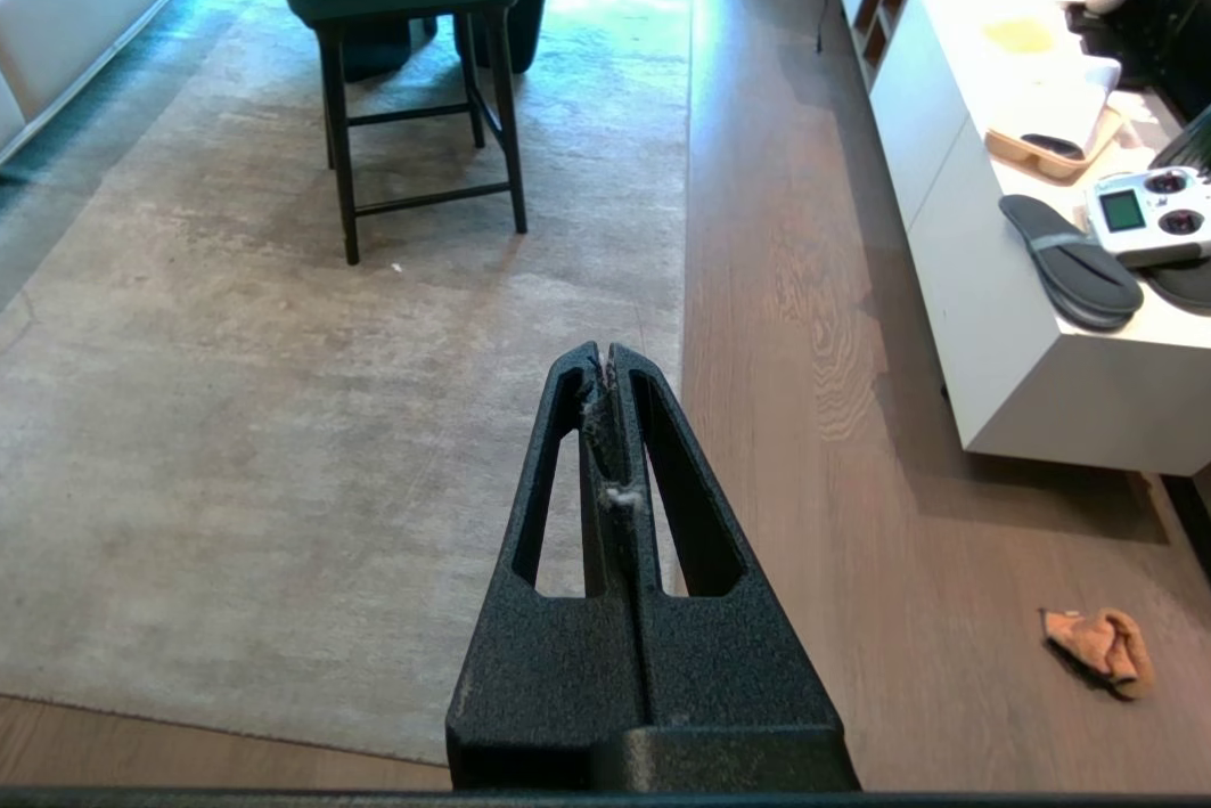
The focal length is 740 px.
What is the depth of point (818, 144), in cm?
201.6
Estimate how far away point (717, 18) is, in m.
2.454
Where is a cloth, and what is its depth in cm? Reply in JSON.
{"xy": [1103, 649], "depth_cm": 109.9}
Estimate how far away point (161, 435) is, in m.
1.374
